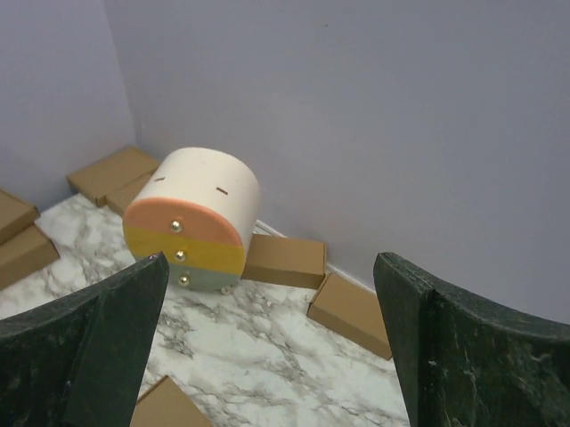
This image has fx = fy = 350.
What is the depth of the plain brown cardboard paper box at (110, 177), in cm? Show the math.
Actual size ≈ 20.9 cm
Endpoints: (80, 192), (153, 158)
Apparent size = √((153 − 80)² + (192 − 158)²) = 81 px
Distance from the camera = focal length × actual size / apparent size = 350 × 20.9 / 81 = 90.3 cm
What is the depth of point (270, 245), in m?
0.792
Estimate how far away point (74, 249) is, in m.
0.789
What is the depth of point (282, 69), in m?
0.638
